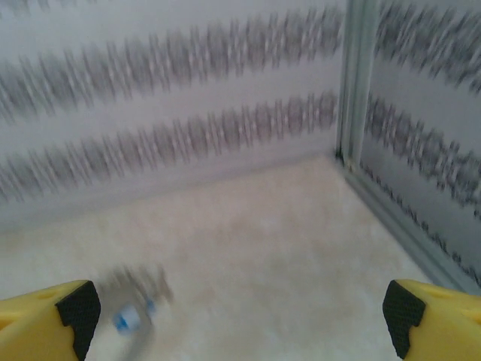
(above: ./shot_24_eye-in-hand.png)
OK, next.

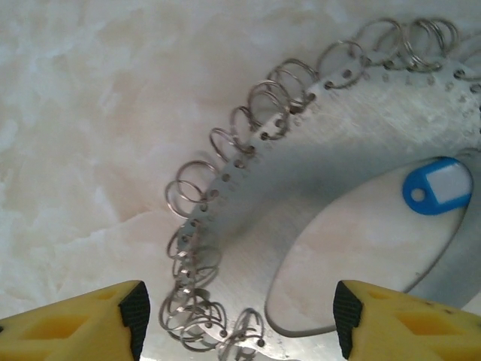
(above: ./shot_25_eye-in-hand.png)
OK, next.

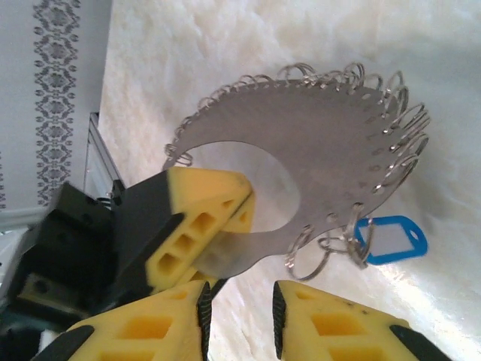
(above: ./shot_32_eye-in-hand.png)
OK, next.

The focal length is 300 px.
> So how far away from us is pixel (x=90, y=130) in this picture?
About 67.9 centimetres
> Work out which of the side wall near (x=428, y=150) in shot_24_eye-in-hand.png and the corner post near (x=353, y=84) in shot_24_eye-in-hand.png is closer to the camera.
The side wall
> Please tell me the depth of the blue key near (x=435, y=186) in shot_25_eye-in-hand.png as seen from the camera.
About 13.2 centimetres
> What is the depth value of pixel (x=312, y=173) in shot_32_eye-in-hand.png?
About 12.4 centimetres
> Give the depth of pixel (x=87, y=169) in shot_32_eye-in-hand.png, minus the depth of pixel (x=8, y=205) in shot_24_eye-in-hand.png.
20.9 centimetres
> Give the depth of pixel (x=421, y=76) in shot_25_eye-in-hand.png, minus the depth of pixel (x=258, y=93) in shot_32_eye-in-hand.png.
-4.7 centimetres
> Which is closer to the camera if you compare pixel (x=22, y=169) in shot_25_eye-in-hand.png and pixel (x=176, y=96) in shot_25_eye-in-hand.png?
Pixel (x=176, y=96) in shot_25_eye-in-hand.png
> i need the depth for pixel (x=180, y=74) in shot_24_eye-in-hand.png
About 46.0 centimetres
